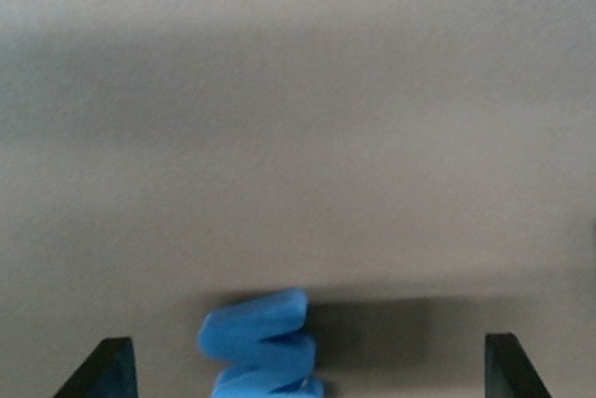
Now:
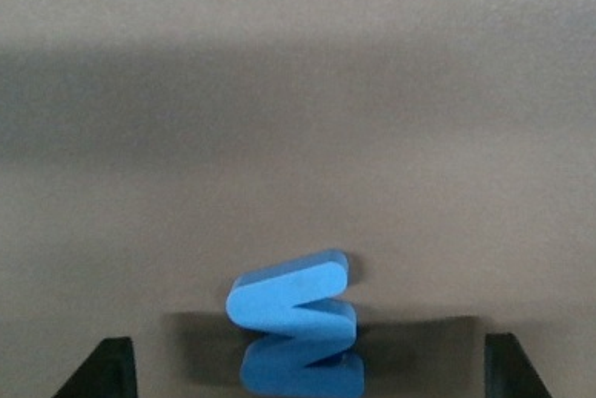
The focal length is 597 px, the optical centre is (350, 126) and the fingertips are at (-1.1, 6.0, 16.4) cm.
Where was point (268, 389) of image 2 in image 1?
out of view
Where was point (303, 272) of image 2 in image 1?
[268, 310]
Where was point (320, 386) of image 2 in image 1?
out of view
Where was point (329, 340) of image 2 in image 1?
[292, 368]
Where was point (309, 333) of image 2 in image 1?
[274, 363]
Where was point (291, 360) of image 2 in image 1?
[257, 387]
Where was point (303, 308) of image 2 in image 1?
[268, 341]
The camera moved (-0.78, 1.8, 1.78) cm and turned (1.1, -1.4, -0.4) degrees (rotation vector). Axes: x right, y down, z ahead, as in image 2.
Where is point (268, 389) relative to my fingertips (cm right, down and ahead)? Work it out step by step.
In image 1: out of view, so can't triangulate
Depth by eye ≈ 15.2 cm
Right of the camera = (x - centre x) · depth / focal length = (268 - 350) · 15.2 / 597 = -2.1 cm
Down from the camera = (y - centre y) · depth / focal length = (389 - 126) · 15.2 / 597 = 6.7 cm
From the fingertips = (right, down, depth) - fingertips = (-2.1, 6.7, 15.2) - (-1.1, 6.0, 16.4) = (-1.0, 0.7, -1.2) cm
Between the fingers? yes
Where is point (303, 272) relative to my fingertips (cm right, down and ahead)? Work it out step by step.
In image 1: (268, 310)
Lens distortion: small
Corrected for the turn = (268, 310) rotated by (-1.1, 1.4, 0.4) degrees = (281, 322)
Disparity in y = 322 - 272 = 50 px
Pixels from centre = 322 - 126 = 196 px
Depth = (focal length · move down - pixels from centre · move ahead) / disparity = (597 · 1.8 - 196 · 1.78) / 50 = (1074.6 - 348.88) / 50 = 725.72 / 50 = 14.5 cm
Right of the camera = (x - centre x) · depth / focal length = (303 - 350) · 14.5 / 597 = -1.1 cm
Down from the camera = (y - centre y) · depth / focal length = (272 - 126) · 14.5 / 597 = 3.5 cm
From the fingertips = (right, down, depth) - fingertips = (-1.1, 3.5, 14.5) - (-1.1, 6.0, 16.4) = (0.0, -2.5, -1.9) cm
Between the fingers? no
